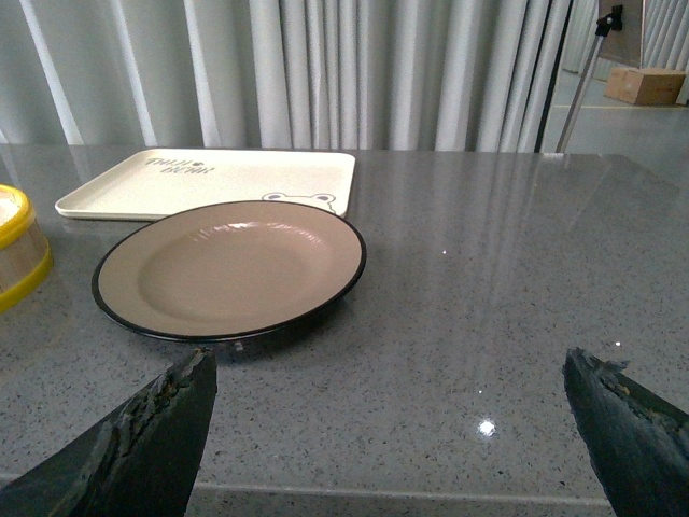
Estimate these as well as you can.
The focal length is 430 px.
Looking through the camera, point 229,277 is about 39 centimeters away.
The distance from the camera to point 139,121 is 82 centimeters.
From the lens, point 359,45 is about 71 centimeters away.
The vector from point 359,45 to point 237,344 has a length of 57 centimeters.
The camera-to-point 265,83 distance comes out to 75 centimeters.
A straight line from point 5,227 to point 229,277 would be 20 centimeters long.
